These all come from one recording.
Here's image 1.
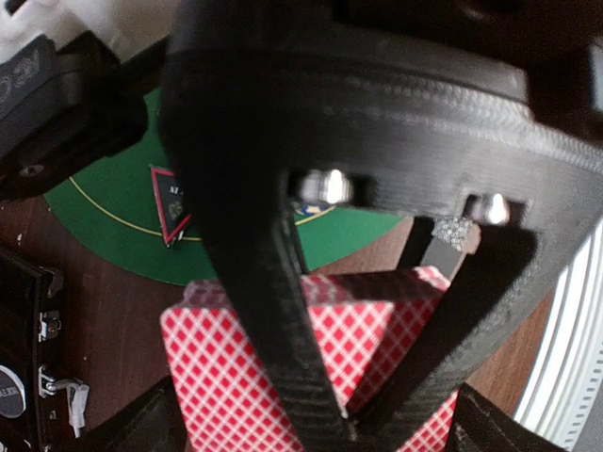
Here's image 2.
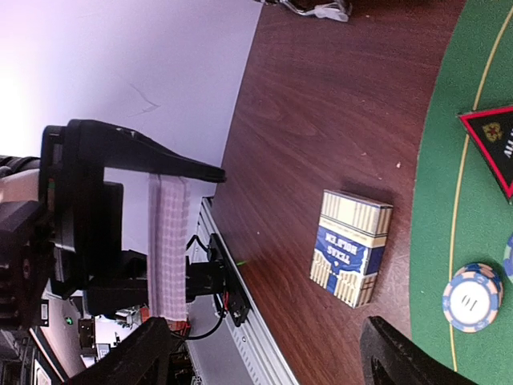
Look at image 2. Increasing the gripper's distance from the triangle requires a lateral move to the left.
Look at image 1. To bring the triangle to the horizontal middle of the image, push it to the right.
